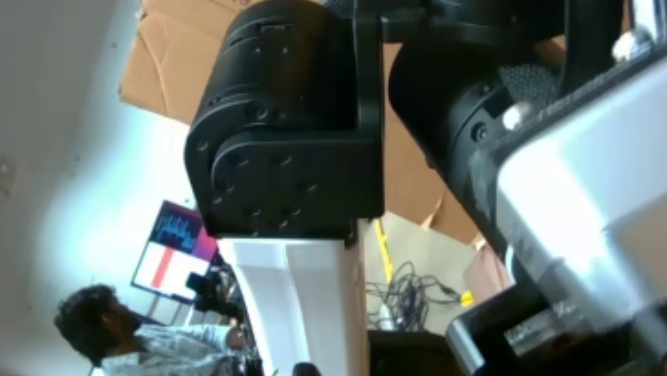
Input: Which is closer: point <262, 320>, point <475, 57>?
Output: point <475, 57>
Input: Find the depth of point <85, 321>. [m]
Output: 2.07
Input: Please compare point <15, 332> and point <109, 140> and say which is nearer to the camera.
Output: point <109, 140>
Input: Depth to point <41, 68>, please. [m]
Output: 3.72
